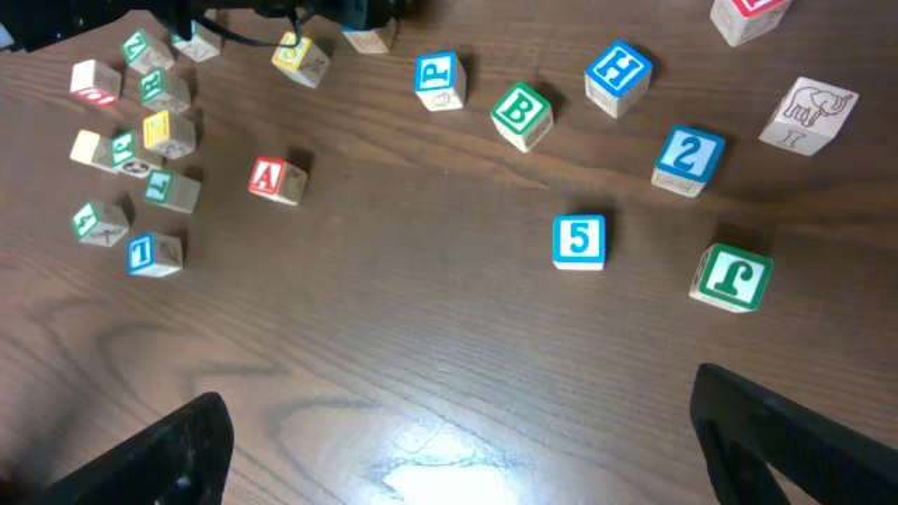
Say whether the arm needs to shift left or right to align with the blue-lettered block seen at (578, 236). Answer in a sentence. To line up with the blue-lettered block seen at (578, 236), the gripper must shift right.
Using the camera on my hand, how far up or down is the cube seen at (815, 107) from where I point? Answer in a sentence. In the end effector frame, the vertical misalignment between the approach axis and the cube seen at (815, 107) is 4.0 centimetres up.
My fingers vs the cube seen at (815, 107): how far apart, left to right? Answer in a sentence. The lateral shift required before the jaws line up with the cube seen at (815, 107) is 20.2 centimetres to the right.
Suppose you drive the end effector forward by 10 centimetres. Would you still come up short of the blue-lettered block seen at (578, 236)? Yes
